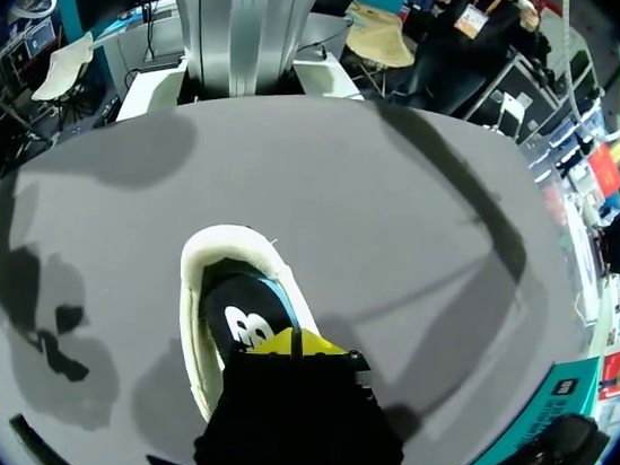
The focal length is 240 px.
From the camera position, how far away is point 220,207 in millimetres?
233

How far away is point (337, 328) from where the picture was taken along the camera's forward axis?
0.21 m

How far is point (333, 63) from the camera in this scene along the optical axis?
80.8 centimetres

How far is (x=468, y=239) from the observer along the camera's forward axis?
293 mm

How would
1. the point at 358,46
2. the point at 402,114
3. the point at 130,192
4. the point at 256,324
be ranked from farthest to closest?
the point at 358,46
the point at 402,114
the point at 130,192
the point at 256,324

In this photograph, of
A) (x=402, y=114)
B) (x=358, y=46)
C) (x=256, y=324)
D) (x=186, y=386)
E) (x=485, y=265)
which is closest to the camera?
(x=256, y=324)

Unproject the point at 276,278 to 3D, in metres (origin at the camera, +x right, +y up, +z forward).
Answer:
(-0.018, -0.024, 0.126)

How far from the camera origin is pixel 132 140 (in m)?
0.24

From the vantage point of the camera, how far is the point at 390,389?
0.634 feet

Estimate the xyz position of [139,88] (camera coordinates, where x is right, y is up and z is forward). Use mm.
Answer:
(-589, 512, 559)

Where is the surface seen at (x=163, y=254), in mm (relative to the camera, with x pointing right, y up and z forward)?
(-143, -20, 201)

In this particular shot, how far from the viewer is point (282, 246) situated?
9.09 inches

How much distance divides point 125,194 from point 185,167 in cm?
8.0

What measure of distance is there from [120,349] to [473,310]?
410mm

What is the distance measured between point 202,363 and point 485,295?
1.134 ft

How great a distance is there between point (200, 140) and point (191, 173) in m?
0.05

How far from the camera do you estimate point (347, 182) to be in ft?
0.92

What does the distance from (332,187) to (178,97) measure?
65.1 cm

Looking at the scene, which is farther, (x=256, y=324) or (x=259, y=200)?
(x=259, y=200)

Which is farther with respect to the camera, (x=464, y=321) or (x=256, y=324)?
(x=464, y=321)

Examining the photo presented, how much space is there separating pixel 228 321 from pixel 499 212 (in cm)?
46.7

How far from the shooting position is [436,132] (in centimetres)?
38.0

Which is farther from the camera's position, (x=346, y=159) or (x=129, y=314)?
(x=346, y=159)
